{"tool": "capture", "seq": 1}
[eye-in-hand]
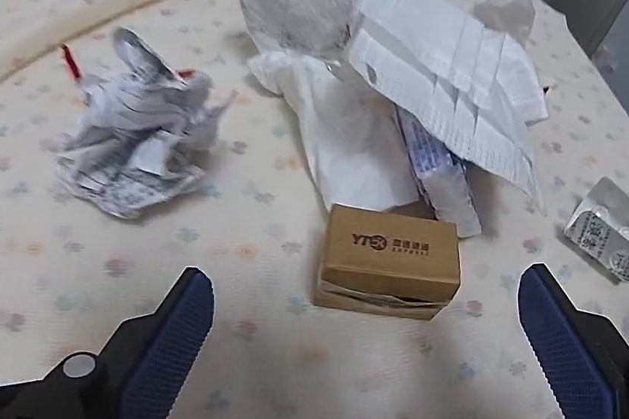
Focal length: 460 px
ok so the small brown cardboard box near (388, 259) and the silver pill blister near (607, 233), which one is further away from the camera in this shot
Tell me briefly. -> It would be the silver pill blister.
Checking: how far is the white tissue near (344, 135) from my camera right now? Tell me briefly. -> Approximately 19.6 centimeters.
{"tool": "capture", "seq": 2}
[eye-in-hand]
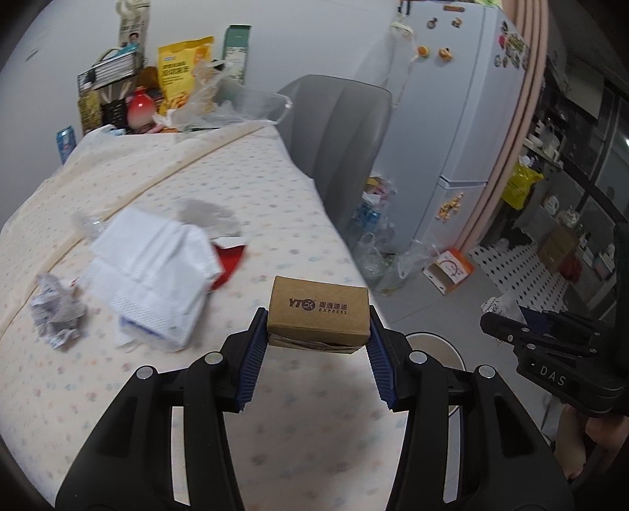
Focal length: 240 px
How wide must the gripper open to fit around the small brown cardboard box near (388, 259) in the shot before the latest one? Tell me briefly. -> About 4.8 centimeters.
